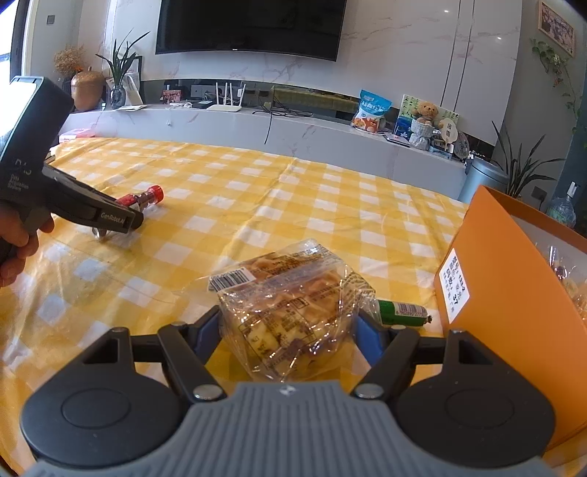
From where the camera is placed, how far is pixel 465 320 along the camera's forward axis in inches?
6.87

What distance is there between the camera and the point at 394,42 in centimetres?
118.5

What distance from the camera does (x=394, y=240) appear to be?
0.313 meters

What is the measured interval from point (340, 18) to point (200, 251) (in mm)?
1564

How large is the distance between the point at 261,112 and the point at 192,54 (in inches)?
27.40

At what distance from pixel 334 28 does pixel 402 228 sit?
4.691ft

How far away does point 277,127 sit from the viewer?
4.592ft

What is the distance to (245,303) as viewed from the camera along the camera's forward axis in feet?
0.405

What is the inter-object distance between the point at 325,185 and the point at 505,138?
69.71 inches

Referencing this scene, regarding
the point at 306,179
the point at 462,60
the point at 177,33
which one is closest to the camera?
the point at 306,179

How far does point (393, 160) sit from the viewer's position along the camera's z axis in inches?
54.30

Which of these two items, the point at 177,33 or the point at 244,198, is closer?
the point at 244,198

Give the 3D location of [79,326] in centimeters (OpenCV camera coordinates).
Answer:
(-15.7, 5.9, 15.6)

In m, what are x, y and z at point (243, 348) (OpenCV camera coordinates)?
(-0.021, 0.046, 0.118)

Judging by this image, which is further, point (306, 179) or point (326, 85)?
point (326, 85)

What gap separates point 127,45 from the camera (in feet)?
4.424

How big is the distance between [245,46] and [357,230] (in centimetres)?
154.1

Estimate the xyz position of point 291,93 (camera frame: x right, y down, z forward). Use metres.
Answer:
(0.020, -0.952, 1.511)

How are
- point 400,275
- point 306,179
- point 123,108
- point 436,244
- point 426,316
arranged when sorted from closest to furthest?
point 426,316 < point 400,275 < point 436,244 < point 306,179 < point 123,108

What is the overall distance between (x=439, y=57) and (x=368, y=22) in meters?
0.469

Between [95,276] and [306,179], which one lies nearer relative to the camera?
[95,276]

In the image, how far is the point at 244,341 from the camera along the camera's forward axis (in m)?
0.114

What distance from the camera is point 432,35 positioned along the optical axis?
1093 millimetres
